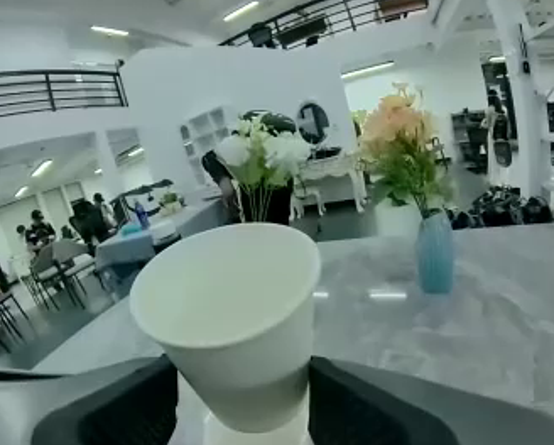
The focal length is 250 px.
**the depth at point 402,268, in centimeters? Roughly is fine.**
About 46 cm.

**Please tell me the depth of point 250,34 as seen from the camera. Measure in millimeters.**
About 4671 mm.

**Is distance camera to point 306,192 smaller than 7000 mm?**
Yes.

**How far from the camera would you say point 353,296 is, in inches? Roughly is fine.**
About 16 in.

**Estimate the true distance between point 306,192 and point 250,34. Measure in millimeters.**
About 3784 mm.

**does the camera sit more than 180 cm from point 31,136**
Yes.

